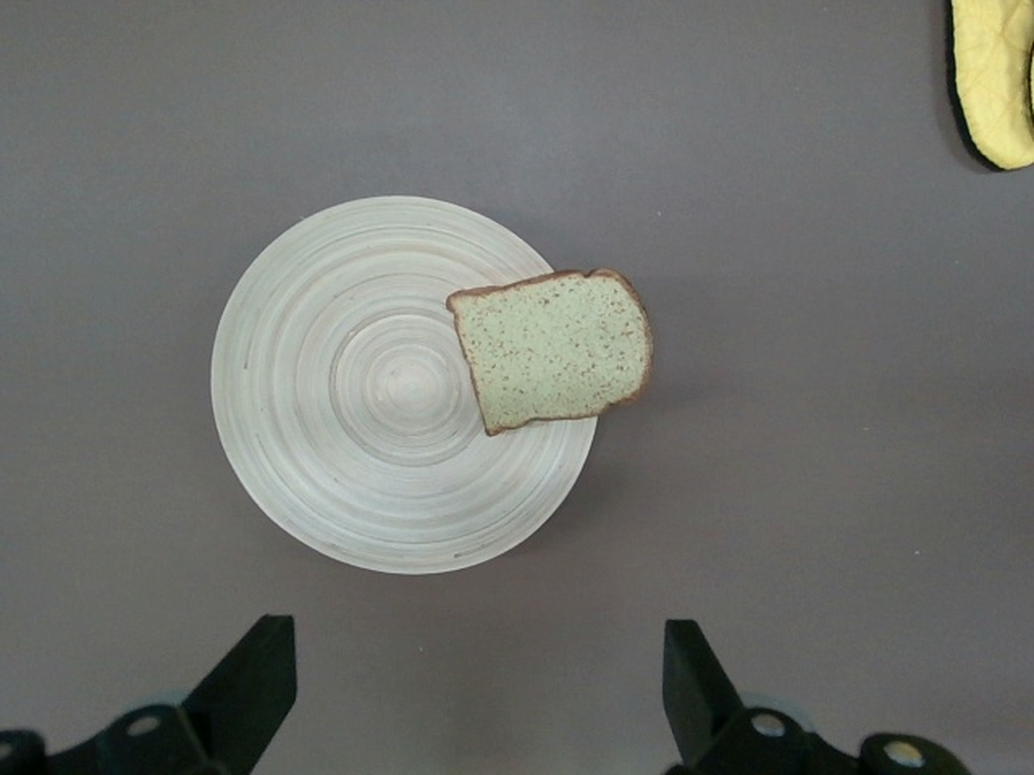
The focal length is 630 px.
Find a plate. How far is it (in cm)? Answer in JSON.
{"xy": [356, 404], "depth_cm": 51.6}
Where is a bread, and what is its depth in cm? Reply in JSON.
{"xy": [558, 347], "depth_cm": 46.4}
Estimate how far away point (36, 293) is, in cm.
49.9
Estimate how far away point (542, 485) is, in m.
0.510
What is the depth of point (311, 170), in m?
0.486
